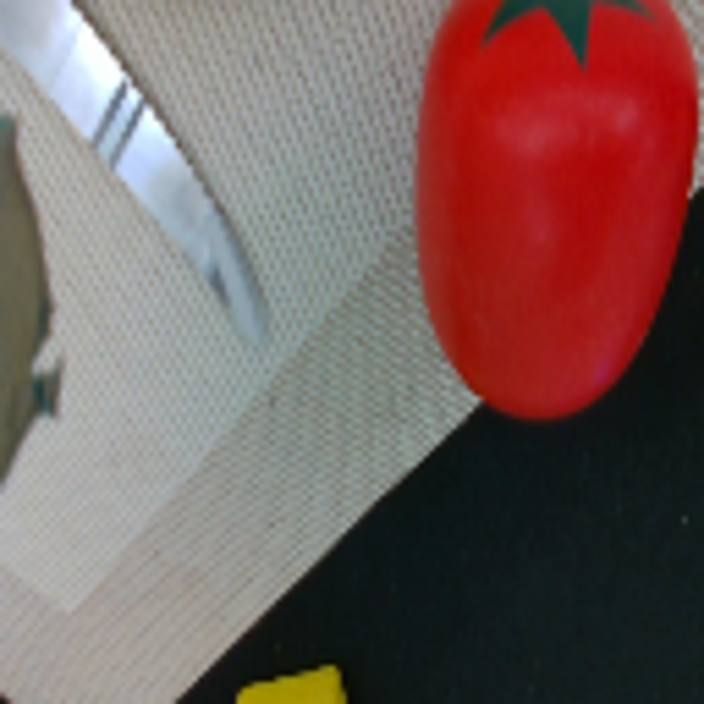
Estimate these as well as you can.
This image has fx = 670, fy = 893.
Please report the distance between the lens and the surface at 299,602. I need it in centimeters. 19cm.
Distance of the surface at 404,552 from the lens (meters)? It's about 0.18m away.
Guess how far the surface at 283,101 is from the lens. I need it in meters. Its depth is about 0.13m.
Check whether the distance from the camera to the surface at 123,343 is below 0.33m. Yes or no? yes
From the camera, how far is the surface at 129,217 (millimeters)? I'd estimate 142mm.
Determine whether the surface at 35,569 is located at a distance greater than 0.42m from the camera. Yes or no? no
